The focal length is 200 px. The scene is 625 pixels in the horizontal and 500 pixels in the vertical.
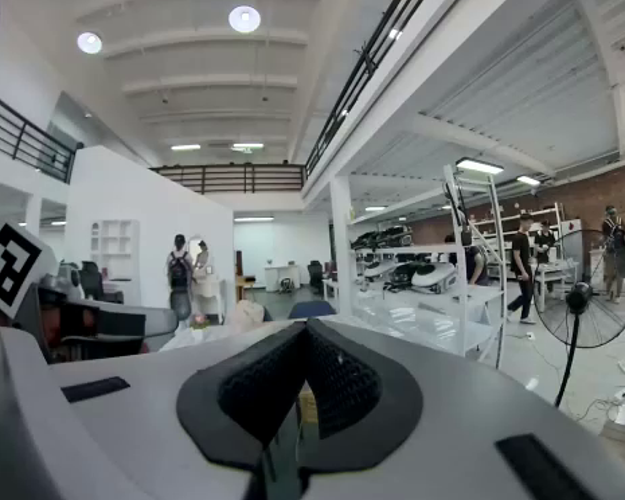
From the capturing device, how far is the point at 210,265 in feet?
11.782

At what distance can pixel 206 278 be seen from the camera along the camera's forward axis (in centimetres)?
331.2

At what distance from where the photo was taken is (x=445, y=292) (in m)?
1.604

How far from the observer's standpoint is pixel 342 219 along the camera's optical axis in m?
3.119

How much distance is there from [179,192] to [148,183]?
70.2 cm

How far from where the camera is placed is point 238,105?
557.3 cm

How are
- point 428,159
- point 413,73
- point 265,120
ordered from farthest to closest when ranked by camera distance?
1. point 265,120
2. point 428,159
3. point 413,73

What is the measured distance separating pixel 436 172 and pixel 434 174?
81 millimetres

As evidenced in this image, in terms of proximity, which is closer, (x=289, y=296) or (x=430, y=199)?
(x=430, y=199)

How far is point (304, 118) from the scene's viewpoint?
513.0 centimetres

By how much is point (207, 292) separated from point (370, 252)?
2.709 meters

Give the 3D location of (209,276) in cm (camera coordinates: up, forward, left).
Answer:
(-50.4, 340.6, 184.3)

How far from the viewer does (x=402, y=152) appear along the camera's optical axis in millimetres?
2893

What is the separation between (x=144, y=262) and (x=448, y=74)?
507.3 centimetres

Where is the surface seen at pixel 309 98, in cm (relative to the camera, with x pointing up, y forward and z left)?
(381.3, 429.9, 3.9)

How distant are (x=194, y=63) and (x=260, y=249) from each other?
231.22 inches

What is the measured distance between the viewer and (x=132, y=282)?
9.969 feet

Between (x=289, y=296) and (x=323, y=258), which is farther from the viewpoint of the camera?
(x=323, y=258)

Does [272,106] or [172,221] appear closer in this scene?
[172,221]

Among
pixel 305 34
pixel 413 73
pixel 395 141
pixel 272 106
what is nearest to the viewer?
pixel 413 73

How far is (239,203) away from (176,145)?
5.253 metres

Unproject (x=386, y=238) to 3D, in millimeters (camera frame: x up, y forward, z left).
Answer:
(119, 2235, -837)

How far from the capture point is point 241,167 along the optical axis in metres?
5.254
